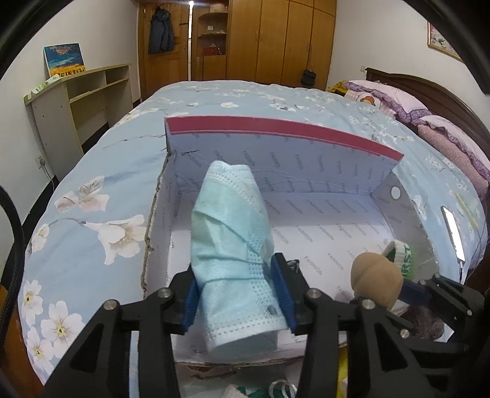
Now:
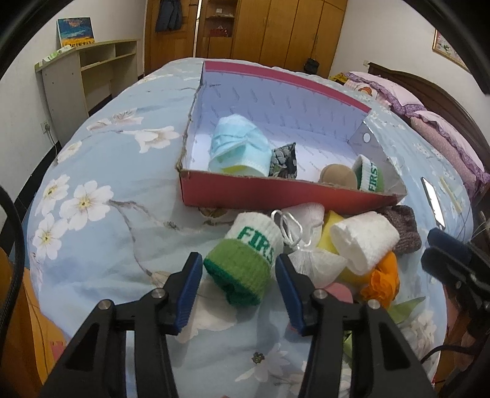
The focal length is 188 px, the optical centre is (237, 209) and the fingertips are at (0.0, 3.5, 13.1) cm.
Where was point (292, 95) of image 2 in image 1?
[304, 152]
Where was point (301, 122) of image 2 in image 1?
[315, 182]
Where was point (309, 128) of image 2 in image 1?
[325, 188]
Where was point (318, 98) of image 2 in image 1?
[339, 151]
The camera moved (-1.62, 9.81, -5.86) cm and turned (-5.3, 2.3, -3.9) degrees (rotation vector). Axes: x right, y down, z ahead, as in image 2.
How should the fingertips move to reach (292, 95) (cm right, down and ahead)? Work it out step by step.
Match in image 1: (304, 152)
Lens distortion: too large to triangulate
Depth ≈ 23.0 cm
Right of the camera ≈ 8.1 cm
Down from the camera ≈ -16.6 cm
From the fingertips = (right, down, depth) - fingertips = (8.1, -16.6, 23.0) - (0.0, 3.5, 13.1) = (8.1, -20.1, 9.9) cm
Between the fingers? no
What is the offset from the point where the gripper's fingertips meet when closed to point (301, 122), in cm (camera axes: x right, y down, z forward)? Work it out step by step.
Match in image 1: (315, 182)
Lens distortion: too large to triangulate
Depth ≈ 27.2 cm
Right of the camera ≈ 10.5 cm
Down from the camera ≈ -14.3 cm
From the fingertips = (right, down, depth) - fingertips = (10.5, -14.3, 27.2) - (0.0, 3.5, 13.1) = (10.5, -17.8, 14.1) cm
Between the fingers? no
